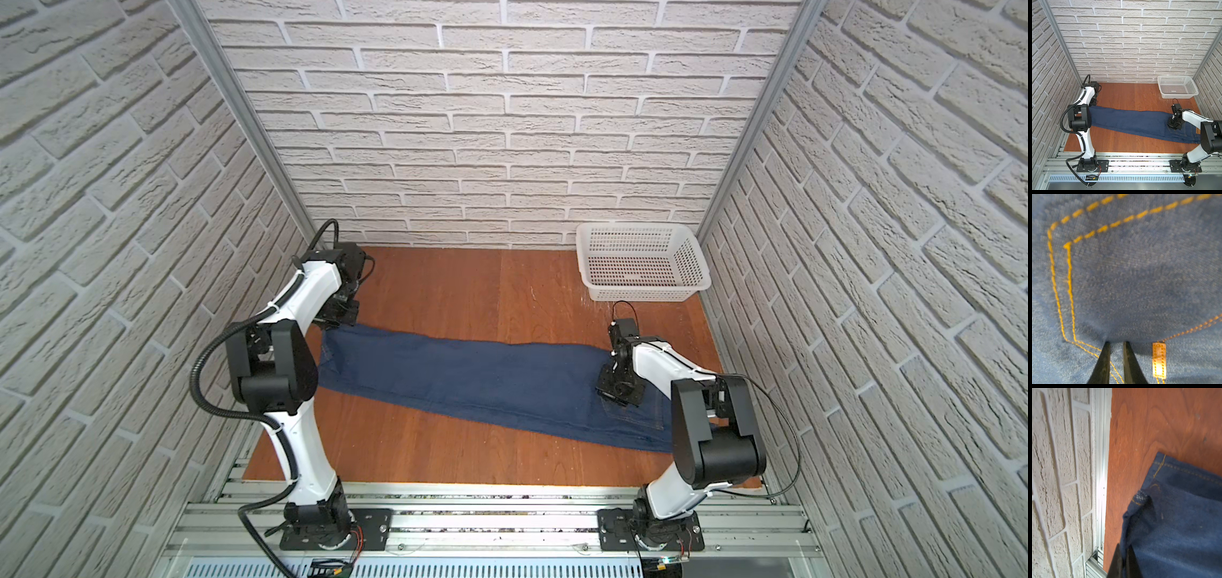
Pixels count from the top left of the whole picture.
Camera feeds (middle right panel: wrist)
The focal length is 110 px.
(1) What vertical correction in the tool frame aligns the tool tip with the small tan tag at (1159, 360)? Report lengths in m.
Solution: 0.009 metres down
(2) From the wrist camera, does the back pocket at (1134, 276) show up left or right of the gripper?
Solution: right
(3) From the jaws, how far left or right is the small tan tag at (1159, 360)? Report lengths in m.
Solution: 0.038 metres to the right
